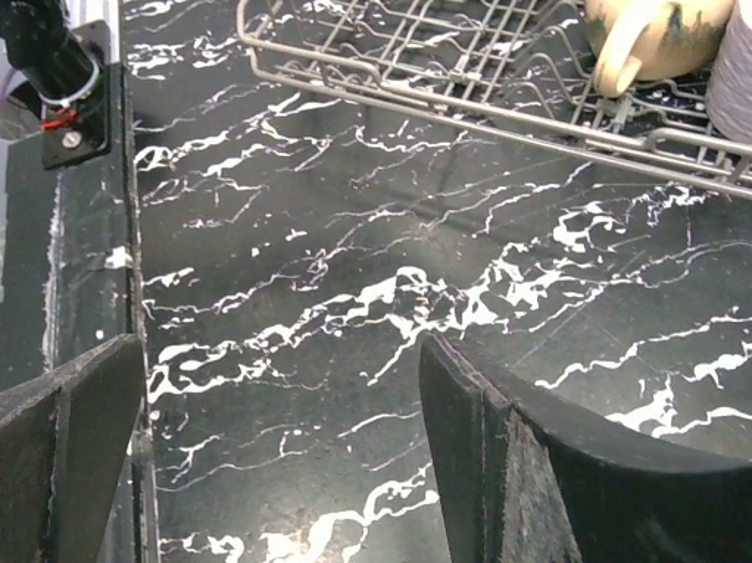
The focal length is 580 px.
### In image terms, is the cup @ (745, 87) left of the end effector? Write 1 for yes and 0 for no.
0

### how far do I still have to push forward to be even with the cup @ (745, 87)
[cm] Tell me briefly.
23.1 cm.

